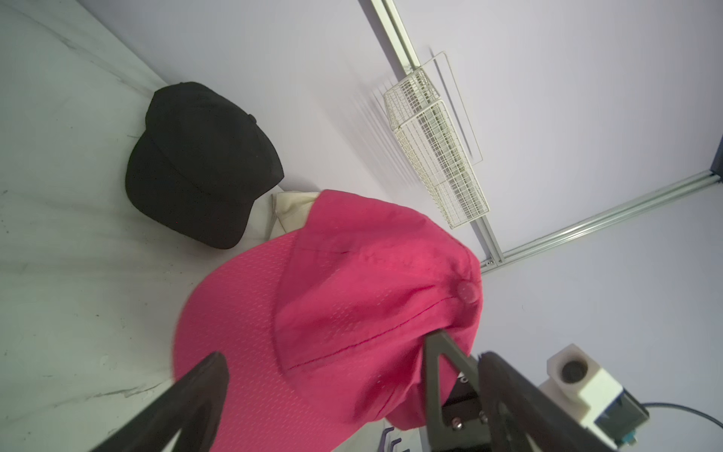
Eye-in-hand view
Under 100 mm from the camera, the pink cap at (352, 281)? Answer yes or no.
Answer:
no
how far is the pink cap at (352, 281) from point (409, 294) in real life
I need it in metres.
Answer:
0.046 m
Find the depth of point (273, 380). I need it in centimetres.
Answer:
17.9 cm
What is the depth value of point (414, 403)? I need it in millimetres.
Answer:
211 mm
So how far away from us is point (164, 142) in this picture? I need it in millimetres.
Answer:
362 mm
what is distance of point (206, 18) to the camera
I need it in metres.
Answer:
0.438 m
